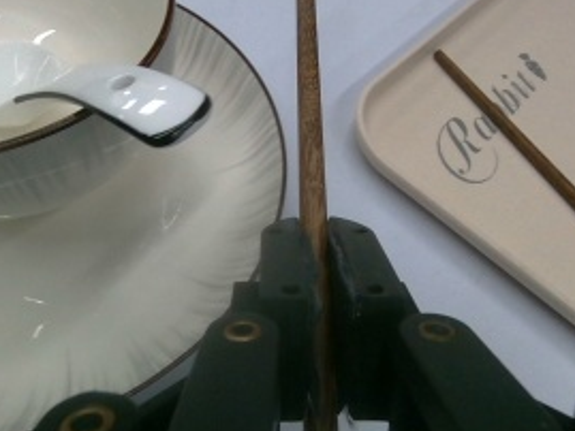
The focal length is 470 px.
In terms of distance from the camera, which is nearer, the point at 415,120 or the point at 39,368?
the point at 39,368

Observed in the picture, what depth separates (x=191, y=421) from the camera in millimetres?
53

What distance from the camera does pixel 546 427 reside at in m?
0.053

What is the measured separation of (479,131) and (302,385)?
18.7 cm

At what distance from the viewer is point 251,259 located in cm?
15.0

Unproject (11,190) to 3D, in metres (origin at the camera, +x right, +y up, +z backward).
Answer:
(-0.070, 0.006, -0.114)

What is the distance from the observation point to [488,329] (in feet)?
0.589

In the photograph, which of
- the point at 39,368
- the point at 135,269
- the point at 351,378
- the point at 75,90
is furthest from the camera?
the point at 135,269

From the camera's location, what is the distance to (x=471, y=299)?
0.606 ft

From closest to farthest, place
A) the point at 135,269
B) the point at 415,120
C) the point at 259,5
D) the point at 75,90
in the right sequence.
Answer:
the point at 75,90, the point at 135,269, the point at 415,120, the point at 259,5

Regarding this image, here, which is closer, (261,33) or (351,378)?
(351,378)

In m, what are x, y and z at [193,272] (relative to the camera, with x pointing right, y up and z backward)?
(-0.033, -0.020, -0.161)

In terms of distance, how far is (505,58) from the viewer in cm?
25.5

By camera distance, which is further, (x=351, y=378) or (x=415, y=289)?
(x=415, y=289)

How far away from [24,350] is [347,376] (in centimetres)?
11.2

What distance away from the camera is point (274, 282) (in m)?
0.081

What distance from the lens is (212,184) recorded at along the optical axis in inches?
7.08

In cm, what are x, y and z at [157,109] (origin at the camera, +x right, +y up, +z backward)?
(-2.7, 2.2, -9.4)

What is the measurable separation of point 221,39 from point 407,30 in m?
0.119

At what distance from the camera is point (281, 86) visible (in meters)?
0.223

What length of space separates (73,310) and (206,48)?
0.375 ft

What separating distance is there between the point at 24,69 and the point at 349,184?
0.132m

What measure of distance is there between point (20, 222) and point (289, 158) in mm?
108
